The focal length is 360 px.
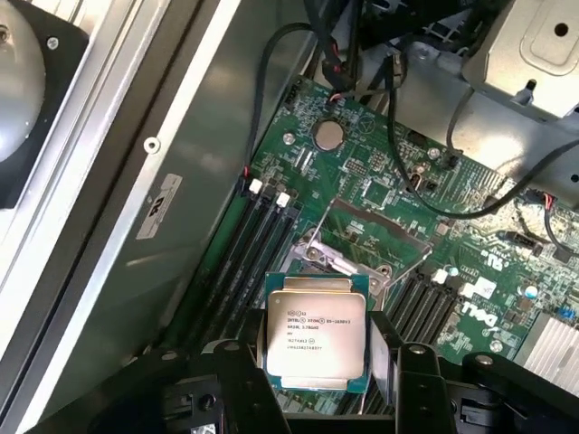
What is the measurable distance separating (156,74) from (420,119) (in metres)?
0.209

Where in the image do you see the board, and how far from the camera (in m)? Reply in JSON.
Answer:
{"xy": [388, 176], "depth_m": 0.249}

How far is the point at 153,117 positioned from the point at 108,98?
220mm

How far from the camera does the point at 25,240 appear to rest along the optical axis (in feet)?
0.962

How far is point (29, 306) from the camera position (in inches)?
4.19

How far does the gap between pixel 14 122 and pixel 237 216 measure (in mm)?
184

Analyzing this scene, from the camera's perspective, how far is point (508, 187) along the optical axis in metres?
0.243

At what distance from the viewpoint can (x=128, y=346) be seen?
0.212 metres

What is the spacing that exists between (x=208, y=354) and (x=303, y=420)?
3.9cm

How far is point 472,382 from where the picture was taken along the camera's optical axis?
3.81 inches

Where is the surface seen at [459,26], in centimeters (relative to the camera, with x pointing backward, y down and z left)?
(-22.0, -12.2, -10.6)

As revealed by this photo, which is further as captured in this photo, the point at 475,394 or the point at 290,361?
the point at 290,361

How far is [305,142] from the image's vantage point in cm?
25.3

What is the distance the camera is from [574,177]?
25.5cm

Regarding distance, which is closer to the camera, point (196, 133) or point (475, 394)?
point (475, 394)

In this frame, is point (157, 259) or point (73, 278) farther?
point (157, 259)

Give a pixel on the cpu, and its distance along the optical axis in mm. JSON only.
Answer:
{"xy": [316, 329], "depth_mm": 137}

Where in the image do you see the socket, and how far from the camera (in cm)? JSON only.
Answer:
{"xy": [362, 238], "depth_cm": 25.1}

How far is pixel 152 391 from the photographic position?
0.088m

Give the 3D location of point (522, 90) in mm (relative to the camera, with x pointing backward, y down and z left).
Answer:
(-163, -60, -108)
